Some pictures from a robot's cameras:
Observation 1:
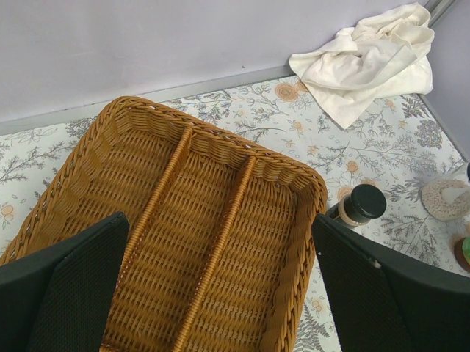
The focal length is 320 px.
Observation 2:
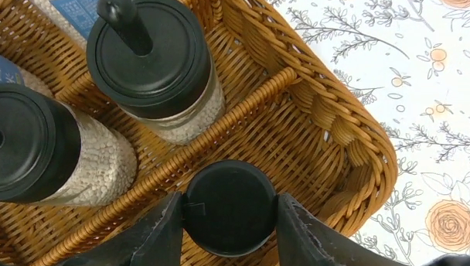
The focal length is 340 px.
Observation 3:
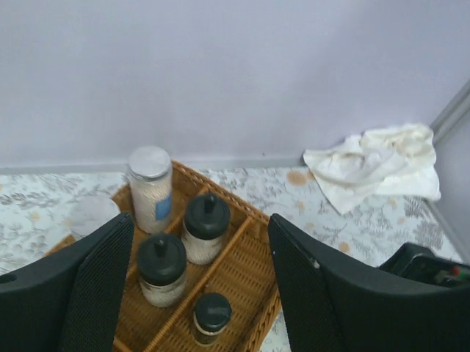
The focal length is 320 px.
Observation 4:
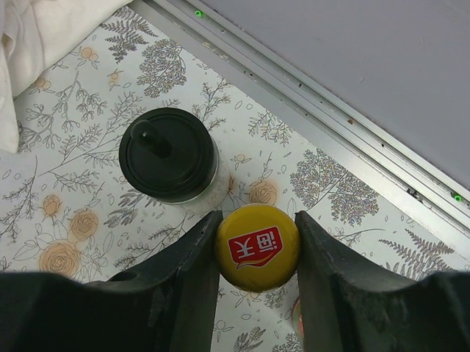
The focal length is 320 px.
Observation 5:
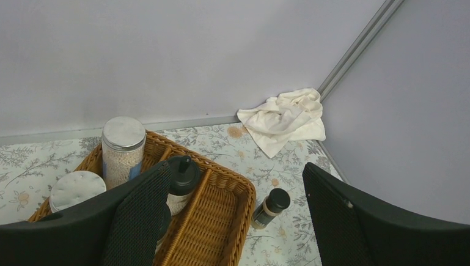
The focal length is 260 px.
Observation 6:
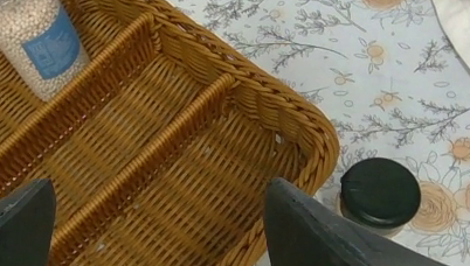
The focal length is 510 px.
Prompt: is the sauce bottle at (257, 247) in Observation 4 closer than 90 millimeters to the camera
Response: No

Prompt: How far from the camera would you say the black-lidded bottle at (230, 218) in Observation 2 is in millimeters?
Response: 136

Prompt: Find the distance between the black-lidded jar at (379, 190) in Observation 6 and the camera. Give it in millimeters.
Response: 291

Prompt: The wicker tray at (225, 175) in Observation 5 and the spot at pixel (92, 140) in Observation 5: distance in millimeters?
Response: 276

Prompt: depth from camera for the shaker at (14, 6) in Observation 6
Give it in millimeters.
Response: 318

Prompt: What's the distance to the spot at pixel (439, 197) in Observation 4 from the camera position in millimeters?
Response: 322

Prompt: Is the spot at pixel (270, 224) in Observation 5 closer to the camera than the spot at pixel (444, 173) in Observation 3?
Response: Yes

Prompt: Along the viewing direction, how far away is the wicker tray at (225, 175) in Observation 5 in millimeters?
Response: 519

